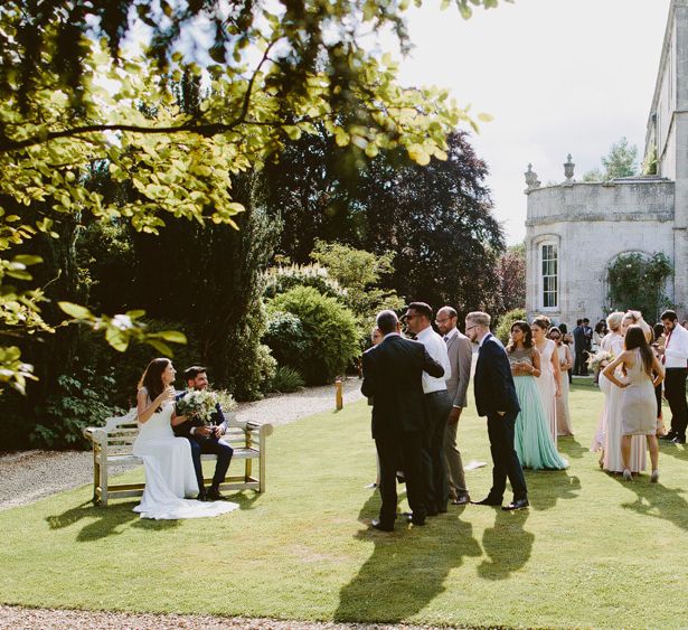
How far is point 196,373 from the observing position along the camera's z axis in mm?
8922

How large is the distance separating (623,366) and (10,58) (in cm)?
768

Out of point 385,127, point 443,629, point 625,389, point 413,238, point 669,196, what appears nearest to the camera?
point 385,127

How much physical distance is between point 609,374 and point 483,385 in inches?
83.1

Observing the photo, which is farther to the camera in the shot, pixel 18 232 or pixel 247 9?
pixel 18 232

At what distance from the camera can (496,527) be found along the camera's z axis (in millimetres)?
7051

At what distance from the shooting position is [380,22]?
3.13 meters

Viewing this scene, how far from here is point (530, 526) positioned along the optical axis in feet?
23.2

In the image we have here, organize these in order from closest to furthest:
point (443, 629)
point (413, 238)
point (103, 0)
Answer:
1. point (103, 0)
2. point (443, 629)
3. point (413, 238)

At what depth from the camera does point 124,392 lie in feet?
46.5

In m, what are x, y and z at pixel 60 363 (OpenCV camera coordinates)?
(-4.55, 0.77, 12.73)

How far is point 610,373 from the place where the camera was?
29.8 feet

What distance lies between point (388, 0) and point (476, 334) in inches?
208

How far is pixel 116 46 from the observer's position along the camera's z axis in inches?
122

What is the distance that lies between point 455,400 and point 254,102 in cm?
462

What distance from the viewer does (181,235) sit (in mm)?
17453

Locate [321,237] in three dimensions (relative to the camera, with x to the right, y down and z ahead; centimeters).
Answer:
(-95, -327, 3362)

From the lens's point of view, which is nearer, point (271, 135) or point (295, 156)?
point (271, 135)

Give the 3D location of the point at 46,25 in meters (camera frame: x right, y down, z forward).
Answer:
(-1.21, -1.18, 3.22)

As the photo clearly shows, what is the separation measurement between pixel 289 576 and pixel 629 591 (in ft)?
7.72

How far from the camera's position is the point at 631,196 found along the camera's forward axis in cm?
3041

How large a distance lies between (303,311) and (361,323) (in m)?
4.25

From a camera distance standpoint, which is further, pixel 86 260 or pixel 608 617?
pixel 86 260
